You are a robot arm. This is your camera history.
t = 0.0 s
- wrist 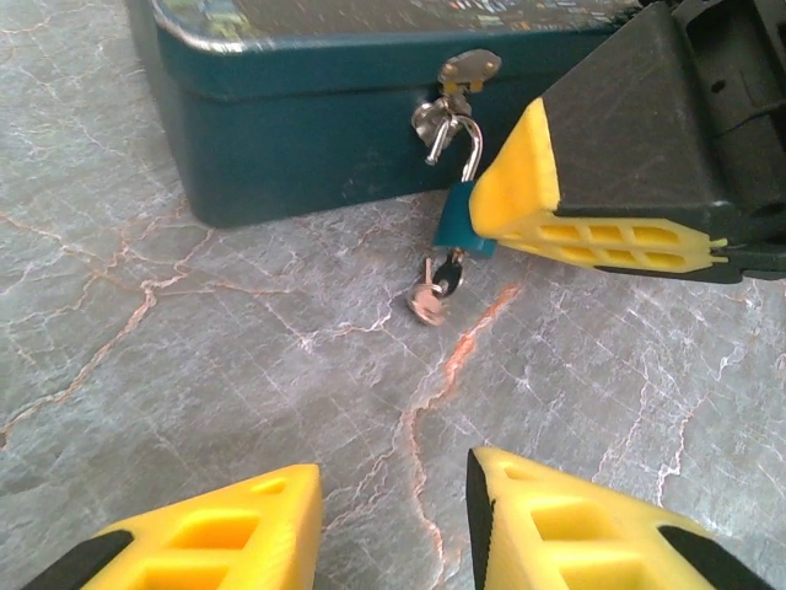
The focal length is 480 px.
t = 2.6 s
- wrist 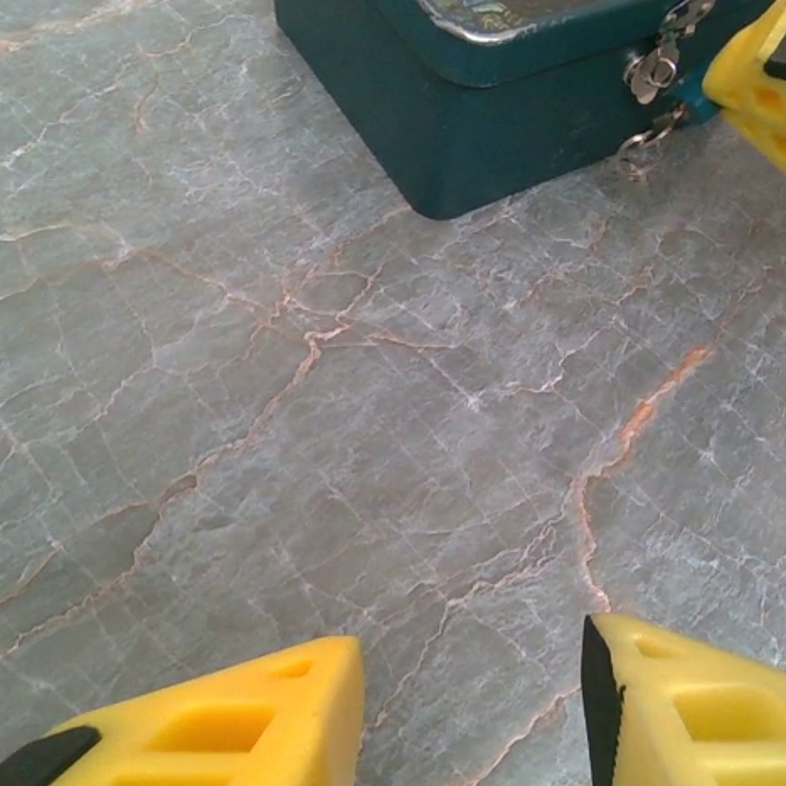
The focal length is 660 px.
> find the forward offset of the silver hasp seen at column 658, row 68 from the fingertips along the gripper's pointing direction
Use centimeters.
17.7 cm
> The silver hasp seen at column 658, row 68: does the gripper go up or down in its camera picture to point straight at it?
up
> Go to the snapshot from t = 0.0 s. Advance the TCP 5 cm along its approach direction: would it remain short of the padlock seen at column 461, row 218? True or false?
true
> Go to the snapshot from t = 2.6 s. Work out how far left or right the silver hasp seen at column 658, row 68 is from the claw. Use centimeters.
right 6.1 cm
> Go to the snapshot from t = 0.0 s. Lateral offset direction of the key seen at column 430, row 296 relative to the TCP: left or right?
right
